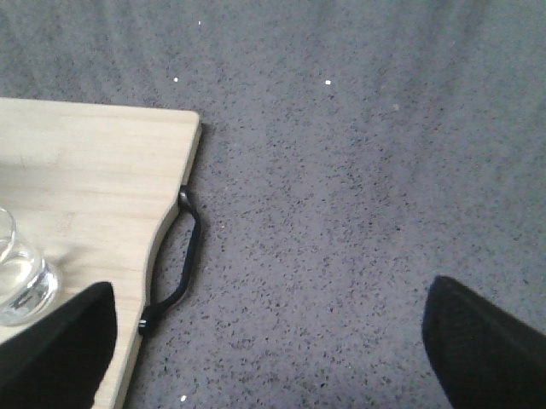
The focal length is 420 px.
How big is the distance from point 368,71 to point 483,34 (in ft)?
0.52

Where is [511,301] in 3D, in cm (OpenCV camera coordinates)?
(15.6, 7.0, 27.9)

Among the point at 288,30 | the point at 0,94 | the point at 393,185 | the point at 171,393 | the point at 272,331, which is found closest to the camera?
the point at 171,393

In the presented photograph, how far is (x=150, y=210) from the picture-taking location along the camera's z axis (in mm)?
299

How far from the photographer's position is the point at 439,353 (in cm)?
10.9

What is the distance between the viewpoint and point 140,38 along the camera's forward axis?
46.7 cm

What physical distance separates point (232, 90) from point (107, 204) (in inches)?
6.90

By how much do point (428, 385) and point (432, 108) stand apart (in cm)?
25.4

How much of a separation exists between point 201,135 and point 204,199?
0.07 meters

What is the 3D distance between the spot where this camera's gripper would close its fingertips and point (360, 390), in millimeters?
158

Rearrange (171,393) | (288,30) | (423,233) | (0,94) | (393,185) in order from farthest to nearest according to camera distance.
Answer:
1. (288,30)
2. (0,94)
3. (393,185)
4. (423,233)
5. (171,393)

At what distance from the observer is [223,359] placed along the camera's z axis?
0.831 feet

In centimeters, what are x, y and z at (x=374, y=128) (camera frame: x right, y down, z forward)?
(9.0, -6.1, 38.1)

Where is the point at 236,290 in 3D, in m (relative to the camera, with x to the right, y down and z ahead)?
(-0.026, 0.064, 0.281)

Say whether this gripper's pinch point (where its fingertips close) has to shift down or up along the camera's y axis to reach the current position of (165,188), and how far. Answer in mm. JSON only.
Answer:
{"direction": "up", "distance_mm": 37}

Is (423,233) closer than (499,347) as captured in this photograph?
No

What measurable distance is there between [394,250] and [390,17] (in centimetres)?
32.7

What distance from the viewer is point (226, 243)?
304 mm

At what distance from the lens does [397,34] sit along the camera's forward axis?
0.48m

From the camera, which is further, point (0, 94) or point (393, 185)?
point (0, 94)

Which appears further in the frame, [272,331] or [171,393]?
[272,331]

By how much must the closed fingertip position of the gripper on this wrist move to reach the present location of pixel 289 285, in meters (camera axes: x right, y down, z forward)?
(0.008, 0.030, 0.166)

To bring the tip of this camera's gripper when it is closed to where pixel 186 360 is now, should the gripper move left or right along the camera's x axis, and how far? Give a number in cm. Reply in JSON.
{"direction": "left", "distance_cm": 5.5}

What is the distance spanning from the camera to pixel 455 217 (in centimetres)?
32.0

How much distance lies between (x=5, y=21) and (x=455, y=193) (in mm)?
521

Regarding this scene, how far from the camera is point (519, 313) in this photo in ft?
0.90

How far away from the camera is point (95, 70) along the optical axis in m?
0.43
